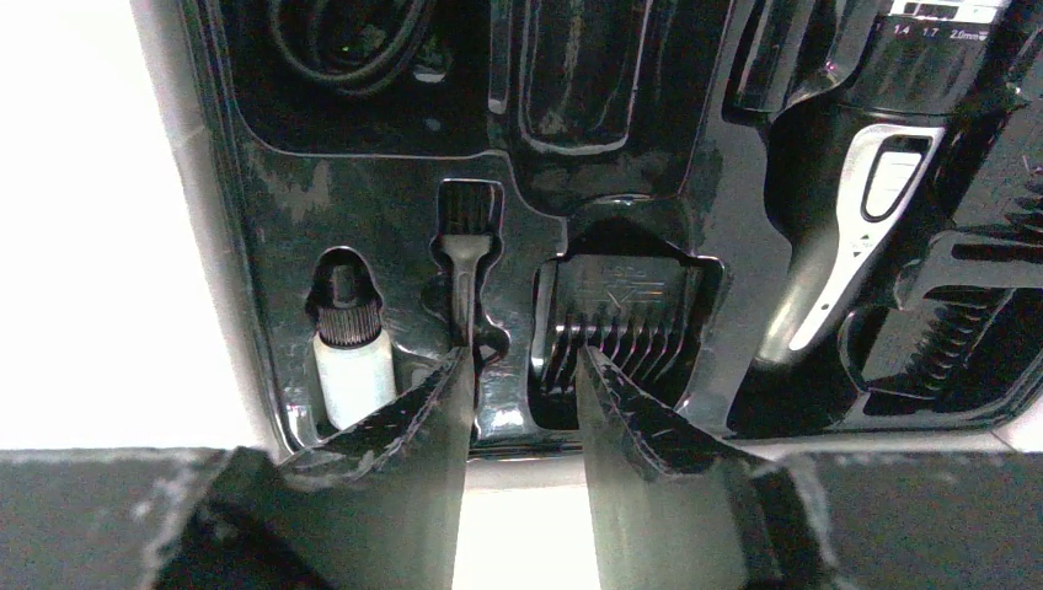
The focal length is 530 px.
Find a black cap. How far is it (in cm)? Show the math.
Location: (346, 300)
Endpoints: (315, 311), (378, 301)
Apparent size = √((378 - 315)² + (311 - 301)²) = 64 px
Actual size ≈ 1.6 cm
Depth = focal length × actual size / apparent size = 530 × 1.6 / 64 = 13.2 cm
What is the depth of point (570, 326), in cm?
15.5
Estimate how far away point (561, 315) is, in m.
0.152
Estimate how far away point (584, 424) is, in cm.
13.0
